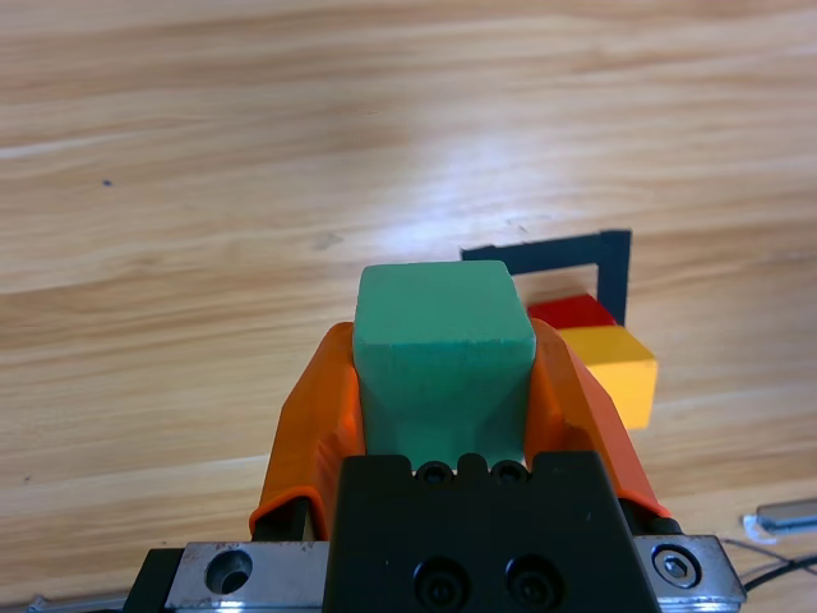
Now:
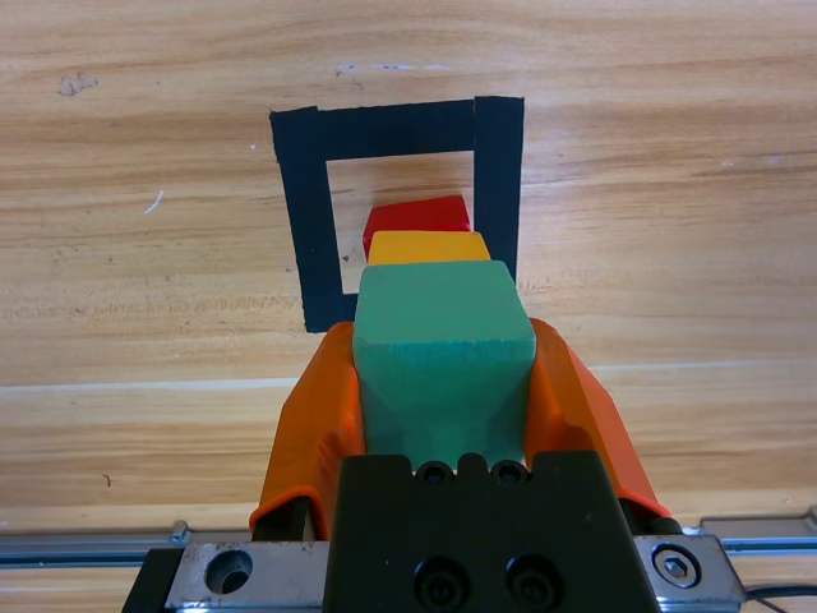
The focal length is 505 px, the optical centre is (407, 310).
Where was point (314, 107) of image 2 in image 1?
[491, 245]
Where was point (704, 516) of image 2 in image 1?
[760, 505]
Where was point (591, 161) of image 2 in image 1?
[675, 264]
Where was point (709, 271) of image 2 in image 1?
[755, 328]
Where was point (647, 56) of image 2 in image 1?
[711, 199]
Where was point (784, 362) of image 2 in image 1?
[810, 385]
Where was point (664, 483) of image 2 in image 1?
[729, 482]
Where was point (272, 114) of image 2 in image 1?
[462, 251]
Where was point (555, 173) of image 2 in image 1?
[651, 274]
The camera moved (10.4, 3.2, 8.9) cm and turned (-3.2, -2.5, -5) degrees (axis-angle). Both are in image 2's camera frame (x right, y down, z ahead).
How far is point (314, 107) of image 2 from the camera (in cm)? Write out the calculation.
Same point in image 1: (491, 245)
Lens distortion: small
Corrected for the turn = (491, 245) rotated by (3.2, 2.5, 5) degrees = (521, 224)
Disparity in x = 521 - 314 = 207 px
Pixels from centre = 521 - 407 = 114 px
Depth = (focal length * move right - pixels from centre * move ahead) / disparity = (505 * 10.4 - 114 * 8.9) / 207 = (5252 - 1014.6) / 207 = 4237.4 / 207 = 20.5 cm
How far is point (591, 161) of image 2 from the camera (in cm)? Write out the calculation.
Same point in image 1: (675, 264)
Lens distortion: small
Corrected for the turn = (675, 264) rotated by (3.2, 2.5, 5) degrees = (710, 259)
Disparity in x = 710 - 591 = 119 px
Pixels from centre = 710 - 407 = 303 px
Depth = (focal length * move right - pixels from centre * move ahead) / disparity = (505 * 10.4 - 303 * 8.9) / 119 = (5252 - 2696.7) / 119 = 2555.3 / 119 = 21.5 cm
